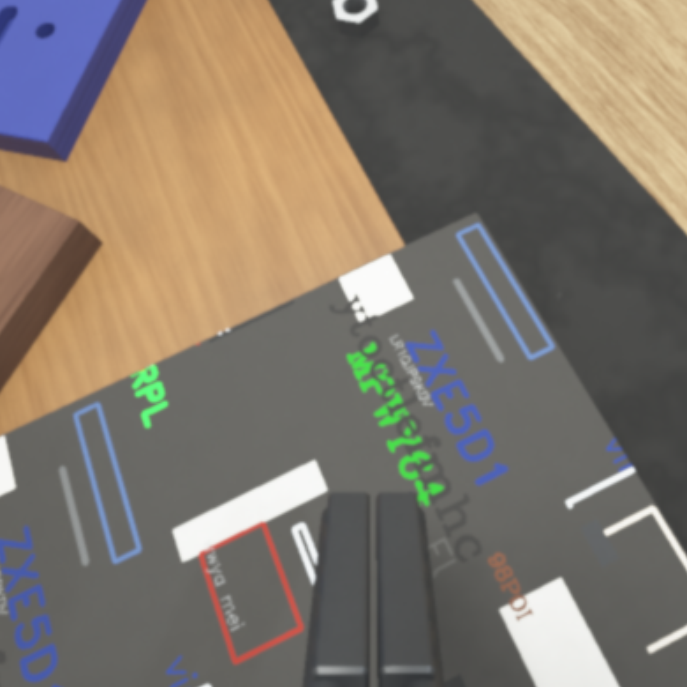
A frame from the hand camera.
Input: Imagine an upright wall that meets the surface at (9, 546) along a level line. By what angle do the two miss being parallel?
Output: approximately 90 deg
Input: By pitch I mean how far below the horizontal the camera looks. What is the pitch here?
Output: approximately 70 deg
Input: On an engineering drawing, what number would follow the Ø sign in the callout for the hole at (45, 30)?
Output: approximately 0.8 centimetres
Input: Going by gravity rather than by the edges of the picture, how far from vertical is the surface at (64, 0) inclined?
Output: approximately 90 deg
